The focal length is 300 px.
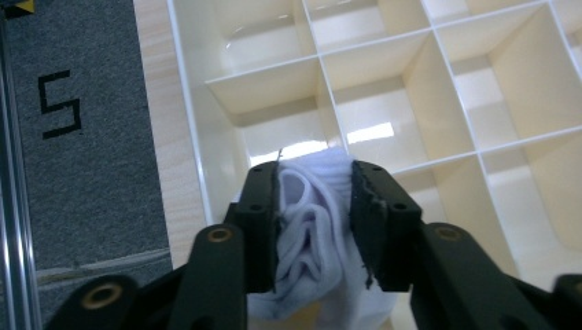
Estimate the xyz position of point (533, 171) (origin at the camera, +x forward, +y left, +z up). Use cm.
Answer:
(17.6, -14.4, -0.3)

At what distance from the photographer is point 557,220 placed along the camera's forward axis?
0.551ft

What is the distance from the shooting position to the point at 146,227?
0.796 metres

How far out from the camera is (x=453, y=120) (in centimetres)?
14.5

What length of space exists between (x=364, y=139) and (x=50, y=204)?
966mm

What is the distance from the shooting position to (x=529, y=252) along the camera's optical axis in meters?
0.170

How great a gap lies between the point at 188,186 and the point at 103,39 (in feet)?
3.138

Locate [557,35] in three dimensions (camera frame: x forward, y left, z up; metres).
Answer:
(0.142, -0.128, 0.062)

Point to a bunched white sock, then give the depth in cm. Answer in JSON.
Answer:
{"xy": [309, 227], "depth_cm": 9.3}

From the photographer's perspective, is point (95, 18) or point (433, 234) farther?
point (95, 18)

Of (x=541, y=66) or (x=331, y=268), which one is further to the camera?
(x=541, y=66)

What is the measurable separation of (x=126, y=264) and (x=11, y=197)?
37.5 cm

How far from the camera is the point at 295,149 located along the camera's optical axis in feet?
0.612

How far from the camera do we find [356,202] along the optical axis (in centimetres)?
9.2

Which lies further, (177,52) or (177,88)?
(177,88)

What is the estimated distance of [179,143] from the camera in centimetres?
19.1

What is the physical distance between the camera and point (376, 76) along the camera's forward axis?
18.4 centimetres

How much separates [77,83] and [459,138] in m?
1.050
